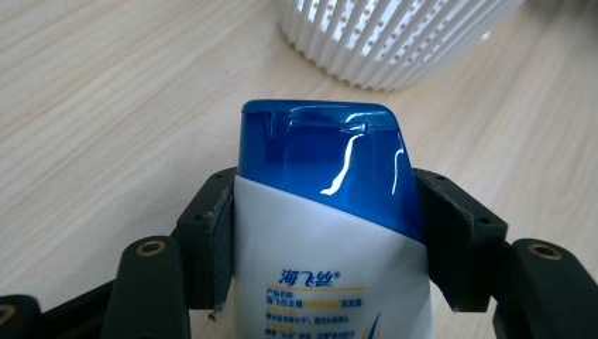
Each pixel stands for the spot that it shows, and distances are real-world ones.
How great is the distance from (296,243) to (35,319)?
5.0cm

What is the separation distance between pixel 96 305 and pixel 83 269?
89 millimetres

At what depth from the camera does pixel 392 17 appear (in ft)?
0.424

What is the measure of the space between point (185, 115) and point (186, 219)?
0.340ft

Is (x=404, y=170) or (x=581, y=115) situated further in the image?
(x=581, y=115)

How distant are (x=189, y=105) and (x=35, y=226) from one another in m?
0.087

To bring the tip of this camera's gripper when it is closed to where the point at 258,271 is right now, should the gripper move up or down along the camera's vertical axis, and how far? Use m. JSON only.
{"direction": "down", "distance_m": 0.019}

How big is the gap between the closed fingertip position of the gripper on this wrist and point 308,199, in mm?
39

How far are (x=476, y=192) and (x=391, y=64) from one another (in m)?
0.091

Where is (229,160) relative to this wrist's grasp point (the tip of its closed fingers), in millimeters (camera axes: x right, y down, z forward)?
(-46, -11, 44)

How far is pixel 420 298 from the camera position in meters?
0.082

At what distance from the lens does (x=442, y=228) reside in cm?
8.1

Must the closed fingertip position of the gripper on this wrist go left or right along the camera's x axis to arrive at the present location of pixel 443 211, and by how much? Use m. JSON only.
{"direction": "right", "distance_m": 0.028}

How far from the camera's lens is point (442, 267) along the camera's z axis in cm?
8.1

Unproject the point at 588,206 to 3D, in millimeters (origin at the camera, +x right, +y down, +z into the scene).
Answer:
(183, 24, 191)

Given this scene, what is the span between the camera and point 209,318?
11.8 centimetres

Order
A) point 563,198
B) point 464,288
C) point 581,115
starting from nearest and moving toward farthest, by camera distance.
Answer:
point 464,288 < point 563,198 < point 581,115

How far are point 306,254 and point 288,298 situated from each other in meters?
0.012

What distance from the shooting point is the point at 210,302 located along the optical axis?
2.84 inches

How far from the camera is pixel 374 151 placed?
0.079 metres

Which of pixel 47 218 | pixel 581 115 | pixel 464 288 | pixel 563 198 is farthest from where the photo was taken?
pixel 581 115

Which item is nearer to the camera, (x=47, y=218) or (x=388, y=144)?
(x=388, y=144)

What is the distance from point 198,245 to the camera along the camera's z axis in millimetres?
69

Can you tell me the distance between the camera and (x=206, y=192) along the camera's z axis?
8.4 cm

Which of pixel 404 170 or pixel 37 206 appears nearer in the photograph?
pixel 404 170

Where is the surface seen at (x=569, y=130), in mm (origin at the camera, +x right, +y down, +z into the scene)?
(185, -26, 207)

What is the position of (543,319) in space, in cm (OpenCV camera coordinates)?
(4.0, 2.5, 4.9)
